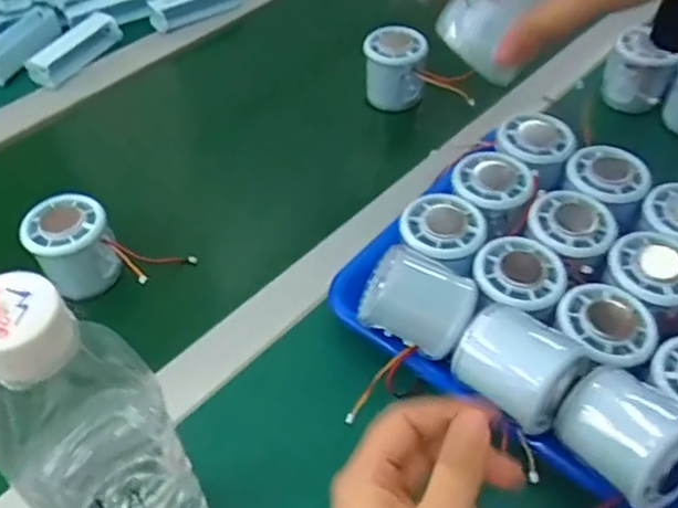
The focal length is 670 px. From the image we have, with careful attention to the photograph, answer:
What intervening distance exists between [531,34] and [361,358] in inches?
8.90

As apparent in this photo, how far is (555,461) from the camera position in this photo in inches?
14.77

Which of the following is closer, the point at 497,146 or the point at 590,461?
the point at 590,461

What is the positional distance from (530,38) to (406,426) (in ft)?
0.725

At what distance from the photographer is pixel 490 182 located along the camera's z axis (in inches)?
18.74

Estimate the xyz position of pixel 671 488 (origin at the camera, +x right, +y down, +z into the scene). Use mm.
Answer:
(171, 121, 345)

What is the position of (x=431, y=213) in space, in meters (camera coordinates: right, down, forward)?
(0.063, -0.027, 0.456)

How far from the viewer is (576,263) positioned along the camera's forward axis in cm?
43.5

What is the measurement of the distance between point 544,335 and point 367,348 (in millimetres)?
118

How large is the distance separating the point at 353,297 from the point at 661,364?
0.191 meters

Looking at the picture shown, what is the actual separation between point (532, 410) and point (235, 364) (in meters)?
0.229

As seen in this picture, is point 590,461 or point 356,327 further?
point 356,327

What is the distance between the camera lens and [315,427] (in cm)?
42.8

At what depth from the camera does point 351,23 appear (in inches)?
34.68

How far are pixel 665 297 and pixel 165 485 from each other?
0.308m

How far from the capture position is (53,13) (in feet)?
2.355

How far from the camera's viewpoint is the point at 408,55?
0.597 meters

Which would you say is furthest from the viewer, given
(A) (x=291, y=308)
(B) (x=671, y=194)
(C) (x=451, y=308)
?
(A) (x=291, y=308)

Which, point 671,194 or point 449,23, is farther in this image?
point 671,194

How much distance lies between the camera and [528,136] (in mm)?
505

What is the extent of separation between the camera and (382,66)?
60.9 cm

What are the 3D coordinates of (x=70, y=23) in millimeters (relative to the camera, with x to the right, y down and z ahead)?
(-293, -252, 727)

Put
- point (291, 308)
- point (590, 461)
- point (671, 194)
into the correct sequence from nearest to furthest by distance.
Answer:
point (590, 461) → point (671, 194) → point (291, 308)
